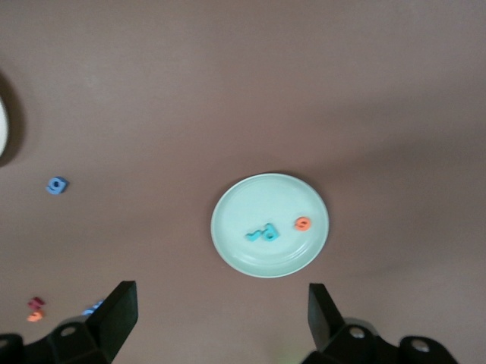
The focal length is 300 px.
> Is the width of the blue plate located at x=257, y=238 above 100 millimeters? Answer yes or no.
yes
